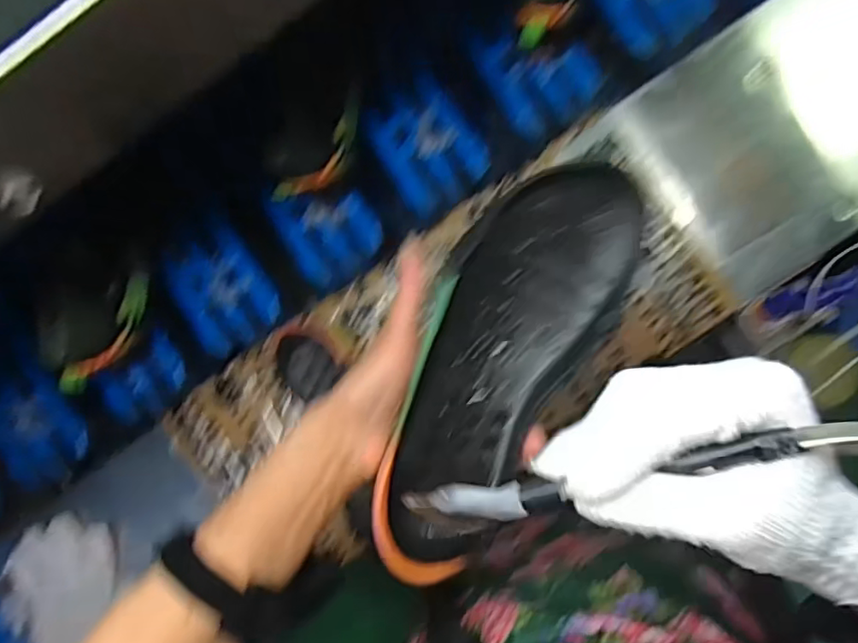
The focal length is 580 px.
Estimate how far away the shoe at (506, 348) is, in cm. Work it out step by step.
Edges: (627, 173), (381, 562)
Physical span across the line of sight ≈ 25.5 cm
Span in the image = √((627 − 381)² + (562 − 173)²) = 460 px
Depth = focal length × physical span / span in the image = 580 × 25.5 / 460 = 32.2 cm
